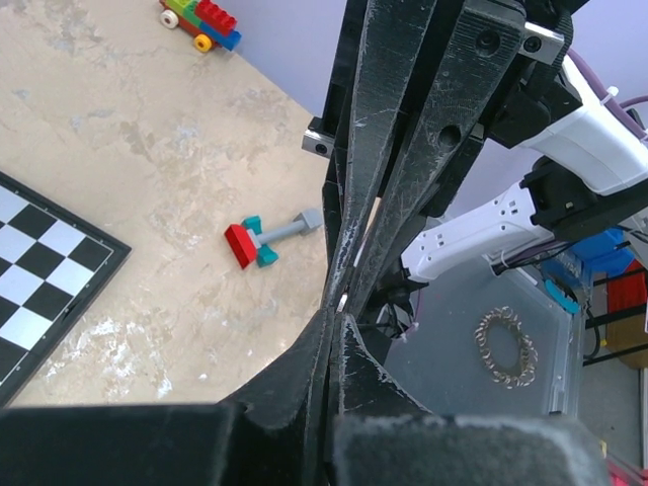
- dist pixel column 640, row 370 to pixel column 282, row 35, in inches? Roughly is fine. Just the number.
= 113
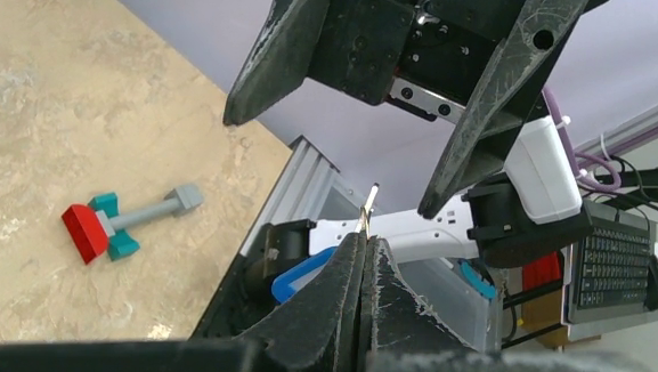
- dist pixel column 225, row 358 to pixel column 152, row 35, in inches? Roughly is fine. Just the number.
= 33
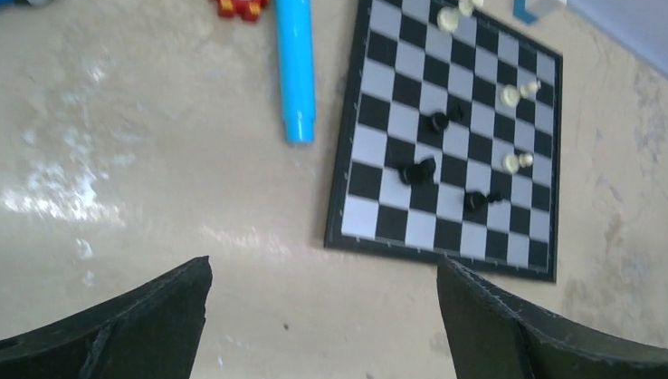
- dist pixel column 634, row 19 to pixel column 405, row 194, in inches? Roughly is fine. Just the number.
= 22
